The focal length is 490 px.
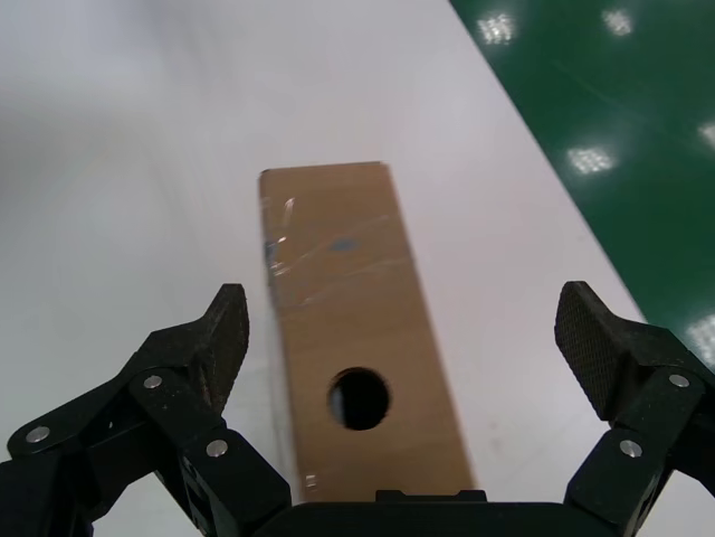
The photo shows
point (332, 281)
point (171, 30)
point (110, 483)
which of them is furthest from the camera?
point (171, 30)

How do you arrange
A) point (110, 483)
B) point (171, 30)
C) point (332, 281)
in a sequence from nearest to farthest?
point (110, 483), point (332, 281), point (171, 30)

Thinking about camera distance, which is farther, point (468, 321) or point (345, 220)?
point (468, 321)

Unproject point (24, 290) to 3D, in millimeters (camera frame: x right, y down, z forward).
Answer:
(-254, 17, 376)

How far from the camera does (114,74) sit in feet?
1.59

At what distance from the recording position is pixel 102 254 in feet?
1.30

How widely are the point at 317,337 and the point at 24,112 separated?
0.45 m

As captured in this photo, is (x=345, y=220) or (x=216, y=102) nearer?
(x=345, y=220)

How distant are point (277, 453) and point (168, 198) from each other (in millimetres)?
233

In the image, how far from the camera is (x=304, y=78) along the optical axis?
0.51 m

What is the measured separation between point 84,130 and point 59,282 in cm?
15.4

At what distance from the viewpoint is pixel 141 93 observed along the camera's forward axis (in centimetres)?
47.6

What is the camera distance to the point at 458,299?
414mm

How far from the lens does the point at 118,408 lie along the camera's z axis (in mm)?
101

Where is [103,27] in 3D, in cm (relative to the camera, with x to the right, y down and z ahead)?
(-26.3, -24.9, 51.1)

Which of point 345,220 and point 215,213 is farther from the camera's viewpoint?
point 215,213

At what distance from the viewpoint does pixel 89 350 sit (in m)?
0.36

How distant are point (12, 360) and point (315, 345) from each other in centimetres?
30.9

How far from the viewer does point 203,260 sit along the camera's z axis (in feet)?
1.32

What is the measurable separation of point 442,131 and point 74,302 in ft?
1.21

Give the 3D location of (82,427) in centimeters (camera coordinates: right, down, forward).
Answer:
(-5.1, 3.0, 9.1)

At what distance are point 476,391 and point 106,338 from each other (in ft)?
0.93

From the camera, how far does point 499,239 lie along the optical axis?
1.465 feet
